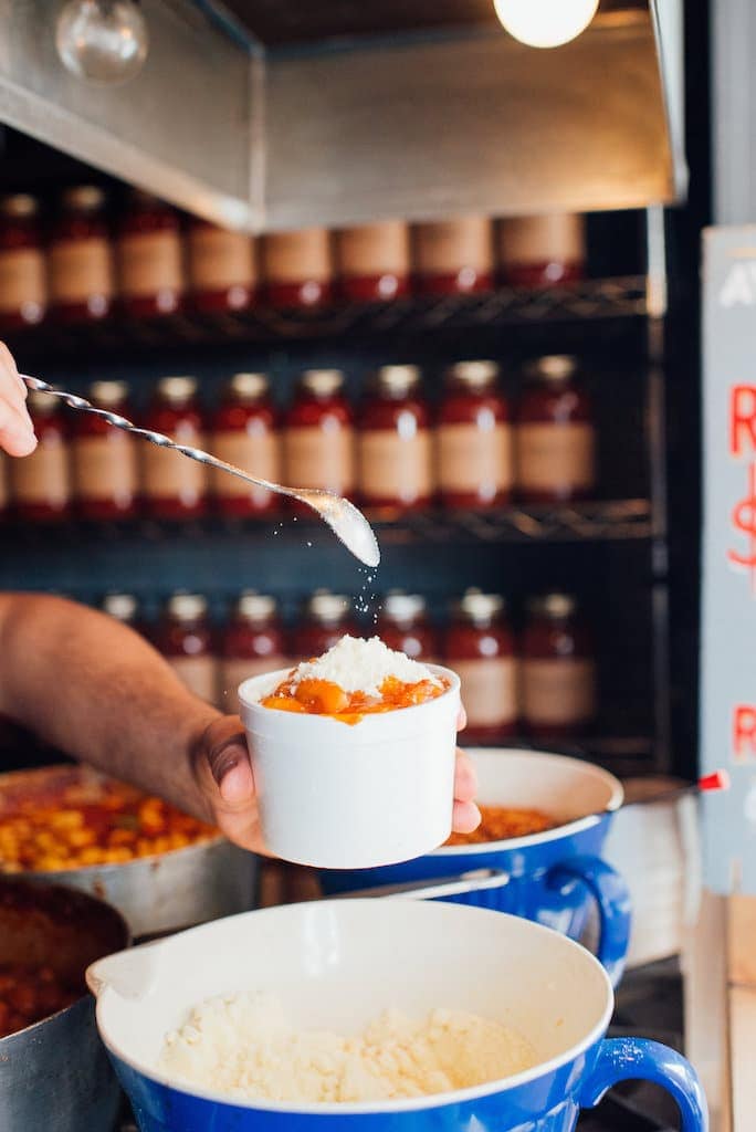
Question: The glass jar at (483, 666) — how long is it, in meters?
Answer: 0.15

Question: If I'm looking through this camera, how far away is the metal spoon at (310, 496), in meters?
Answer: 0.96

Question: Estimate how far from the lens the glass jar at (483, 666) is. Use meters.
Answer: 1.82

